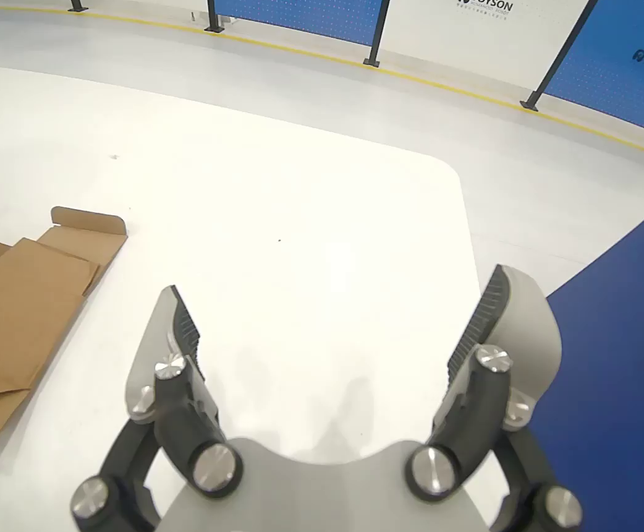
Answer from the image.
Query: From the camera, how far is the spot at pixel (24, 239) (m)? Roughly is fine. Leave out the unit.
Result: 0.26
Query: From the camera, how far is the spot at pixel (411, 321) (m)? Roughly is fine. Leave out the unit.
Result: 0.29
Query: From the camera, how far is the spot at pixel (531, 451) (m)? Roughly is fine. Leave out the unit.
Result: 0.07
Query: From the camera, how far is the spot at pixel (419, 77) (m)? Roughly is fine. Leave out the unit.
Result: 2.66
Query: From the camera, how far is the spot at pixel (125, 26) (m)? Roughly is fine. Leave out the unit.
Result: 2.67
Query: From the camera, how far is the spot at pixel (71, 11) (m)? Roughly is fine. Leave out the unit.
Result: 2.80
